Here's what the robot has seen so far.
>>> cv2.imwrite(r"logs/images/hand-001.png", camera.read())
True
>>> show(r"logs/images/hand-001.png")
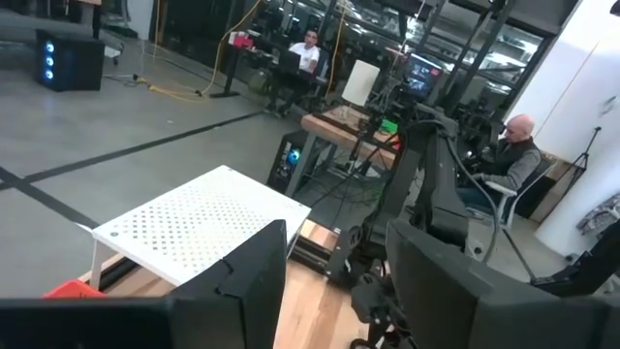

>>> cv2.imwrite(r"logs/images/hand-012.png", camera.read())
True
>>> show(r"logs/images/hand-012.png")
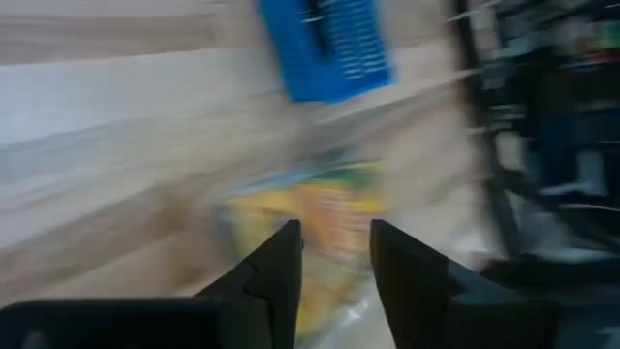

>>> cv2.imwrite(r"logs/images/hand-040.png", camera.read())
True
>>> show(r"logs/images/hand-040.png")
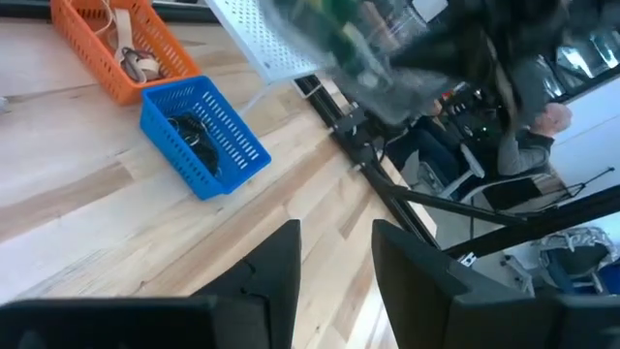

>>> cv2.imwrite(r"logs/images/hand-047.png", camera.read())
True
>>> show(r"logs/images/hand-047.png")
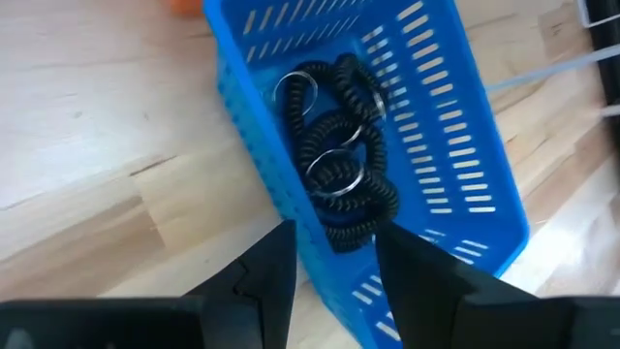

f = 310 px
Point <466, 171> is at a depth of 171 mm.
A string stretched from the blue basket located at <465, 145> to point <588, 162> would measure 274 mm.
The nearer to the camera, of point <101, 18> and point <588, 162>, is point <101, 18>.
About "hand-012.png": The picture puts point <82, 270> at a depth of 197 mm.
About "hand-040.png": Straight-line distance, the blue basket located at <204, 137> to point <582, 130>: 4948 mm.
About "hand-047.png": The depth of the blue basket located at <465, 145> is 166 mm.
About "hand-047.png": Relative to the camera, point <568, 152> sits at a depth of 313 mm.
